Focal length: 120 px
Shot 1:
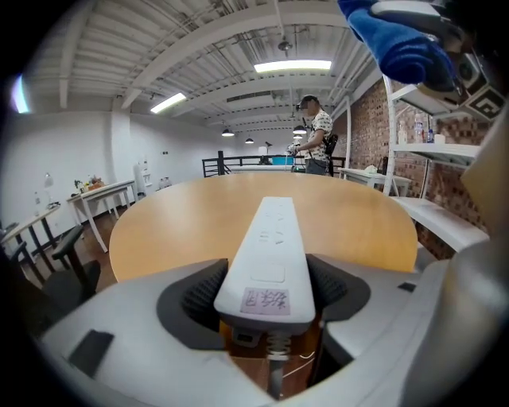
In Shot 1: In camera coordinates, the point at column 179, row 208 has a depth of 0.276 m.
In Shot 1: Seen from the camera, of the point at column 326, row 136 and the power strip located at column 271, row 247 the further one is the point at column 326, row 136.
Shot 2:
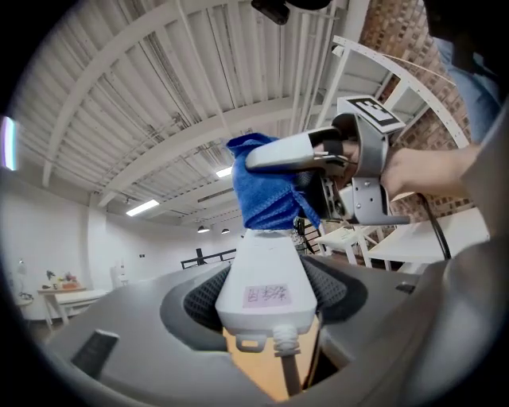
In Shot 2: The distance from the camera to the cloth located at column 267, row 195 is 0.116 m.
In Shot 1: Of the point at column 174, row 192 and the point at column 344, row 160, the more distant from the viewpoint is the point at column 344, row 160.
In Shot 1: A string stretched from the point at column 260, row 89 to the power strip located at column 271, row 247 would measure 3.354 m.
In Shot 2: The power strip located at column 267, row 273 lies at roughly 0.083 m from the camera.
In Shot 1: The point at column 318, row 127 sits 1.049 m from the camera.
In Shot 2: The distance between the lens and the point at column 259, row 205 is 0.116 m.
